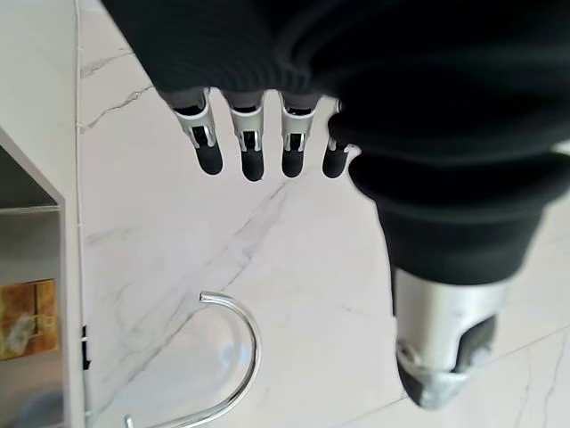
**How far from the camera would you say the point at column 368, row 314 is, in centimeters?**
72.4 centimeters

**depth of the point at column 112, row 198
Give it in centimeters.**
61.5 centimeters

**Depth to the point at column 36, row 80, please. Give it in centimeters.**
44.0 centimeters

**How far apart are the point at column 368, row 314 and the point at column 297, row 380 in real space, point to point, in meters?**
0.241 meters

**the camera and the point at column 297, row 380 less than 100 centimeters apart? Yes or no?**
yes

